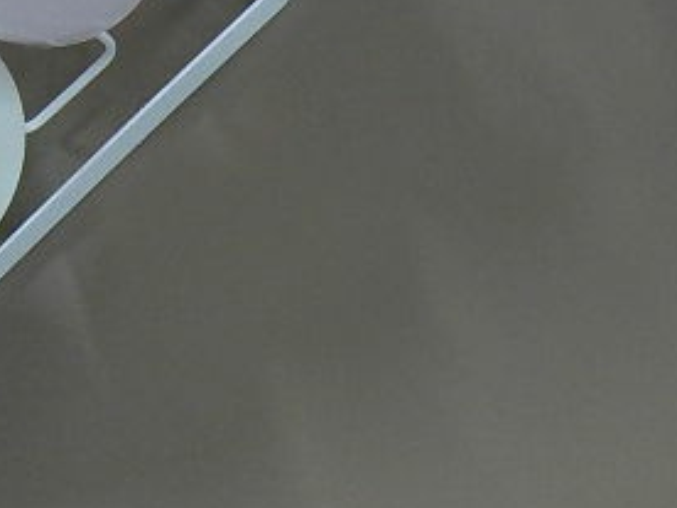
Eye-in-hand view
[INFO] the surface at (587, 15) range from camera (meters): 0.384
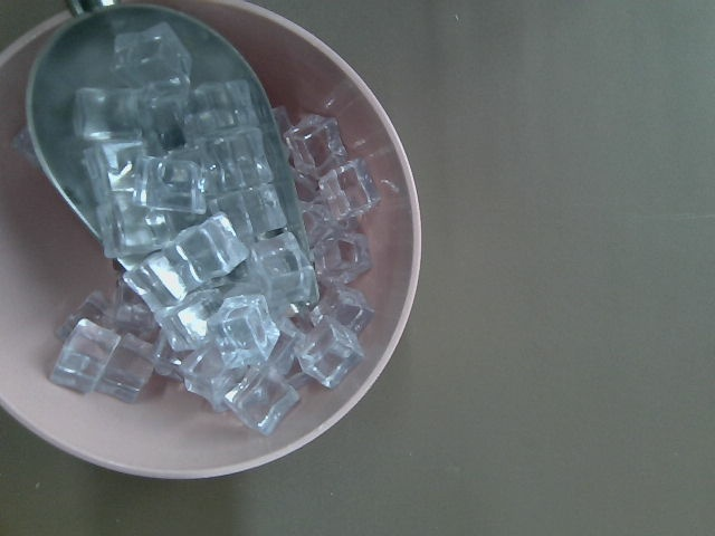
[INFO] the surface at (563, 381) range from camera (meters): 0.327
